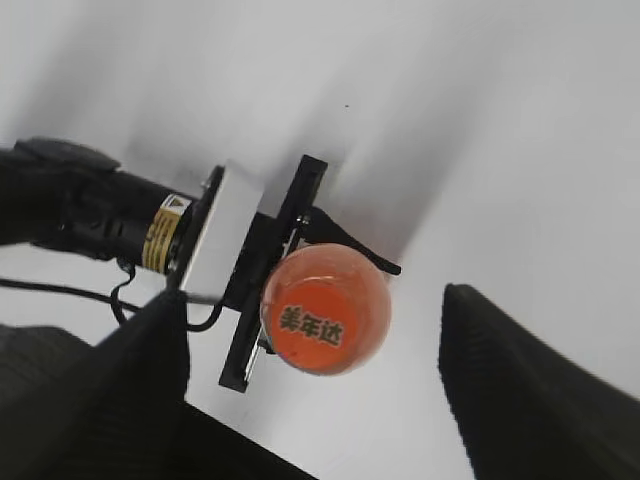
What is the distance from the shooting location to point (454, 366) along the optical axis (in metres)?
0.110

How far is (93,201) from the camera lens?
304 mm

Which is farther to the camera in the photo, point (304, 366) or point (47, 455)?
point (304, 366)

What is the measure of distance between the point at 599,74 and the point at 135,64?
387 mm

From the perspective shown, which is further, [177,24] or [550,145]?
[177,24]

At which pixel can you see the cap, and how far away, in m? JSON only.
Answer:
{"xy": [317, 324], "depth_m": 0.164}

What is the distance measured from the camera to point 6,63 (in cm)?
45.5

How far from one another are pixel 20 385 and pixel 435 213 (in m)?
1.250

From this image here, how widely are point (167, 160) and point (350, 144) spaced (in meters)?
0.160

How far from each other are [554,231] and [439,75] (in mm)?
155

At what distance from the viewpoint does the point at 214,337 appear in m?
0.414

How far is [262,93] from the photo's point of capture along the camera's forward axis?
422 millimetres

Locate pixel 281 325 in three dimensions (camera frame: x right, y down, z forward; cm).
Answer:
(-1.4, 3.5, 16.6)

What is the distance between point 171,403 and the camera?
0.106 m

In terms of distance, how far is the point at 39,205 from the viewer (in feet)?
0.921

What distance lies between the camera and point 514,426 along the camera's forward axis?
8.2 cm

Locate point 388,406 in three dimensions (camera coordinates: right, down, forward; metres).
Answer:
(0.053, 0.149, 0.397)

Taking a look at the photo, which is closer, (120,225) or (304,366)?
(304,366)
